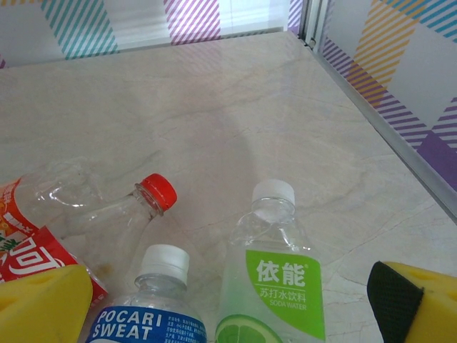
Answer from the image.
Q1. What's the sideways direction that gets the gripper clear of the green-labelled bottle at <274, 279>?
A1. left

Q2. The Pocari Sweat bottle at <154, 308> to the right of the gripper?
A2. Nope.

